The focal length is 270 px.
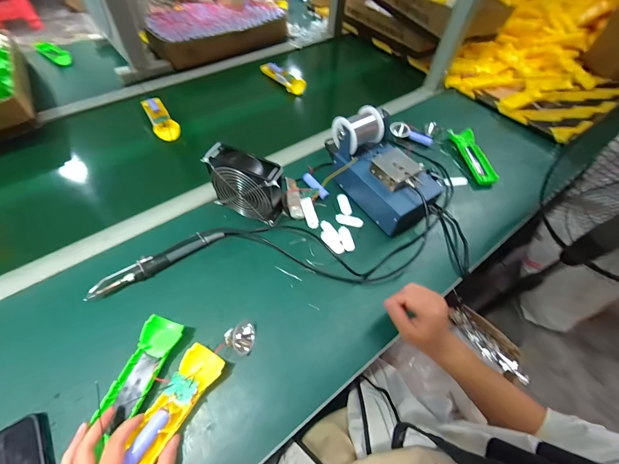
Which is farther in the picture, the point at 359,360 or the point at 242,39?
the point at 242,39

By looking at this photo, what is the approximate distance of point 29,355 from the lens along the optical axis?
1.248 ft

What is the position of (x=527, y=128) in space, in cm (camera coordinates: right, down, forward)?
(53.7, -25.4, 67.4)

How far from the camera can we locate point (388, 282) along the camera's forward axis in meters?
0.465

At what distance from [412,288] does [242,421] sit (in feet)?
0.923

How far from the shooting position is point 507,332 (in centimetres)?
113.9

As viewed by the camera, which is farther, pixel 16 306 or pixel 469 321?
pixel 469 321

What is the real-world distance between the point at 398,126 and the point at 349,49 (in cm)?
54.0

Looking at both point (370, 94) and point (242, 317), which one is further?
point (370, 94)

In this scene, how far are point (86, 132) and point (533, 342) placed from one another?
162.7 cm

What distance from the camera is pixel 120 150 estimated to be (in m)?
0.750

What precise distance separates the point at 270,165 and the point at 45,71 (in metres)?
0.857

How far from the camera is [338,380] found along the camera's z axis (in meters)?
0.436

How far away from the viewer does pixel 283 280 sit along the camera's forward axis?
481mm

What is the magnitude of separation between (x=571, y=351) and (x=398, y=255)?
1000 millimetres

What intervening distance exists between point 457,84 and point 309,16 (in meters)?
0.627

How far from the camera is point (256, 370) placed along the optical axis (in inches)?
15.11

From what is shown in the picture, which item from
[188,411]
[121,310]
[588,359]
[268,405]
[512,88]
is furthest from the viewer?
[588,359]

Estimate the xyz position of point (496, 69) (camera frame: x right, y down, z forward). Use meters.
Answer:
(0.546, -0.476, 0.799)

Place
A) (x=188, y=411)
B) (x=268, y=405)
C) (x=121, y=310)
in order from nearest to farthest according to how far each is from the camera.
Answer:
(x=188, y=411), (x=268, y=405), (x=121, y=310)

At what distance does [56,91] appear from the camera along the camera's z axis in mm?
816

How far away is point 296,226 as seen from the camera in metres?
0.509

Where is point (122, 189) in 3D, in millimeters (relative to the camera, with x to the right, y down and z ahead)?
(-540, -124, 788)
